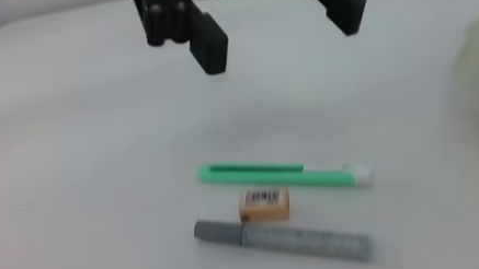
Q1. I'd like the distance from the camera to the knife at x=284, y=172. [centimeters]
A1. Close to 47.2 cm.

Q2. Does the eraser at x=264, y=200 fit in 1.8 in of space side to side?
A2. yes

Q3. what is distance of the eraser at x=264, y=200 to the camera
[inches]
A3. Roughly 17.1 in from the viewpoint.

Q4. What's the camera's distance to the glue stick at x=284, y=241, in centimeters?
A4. Around 40.3 cm.

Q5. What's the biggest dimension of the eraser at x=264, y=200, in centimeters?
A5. About 3.2 cm, I think.

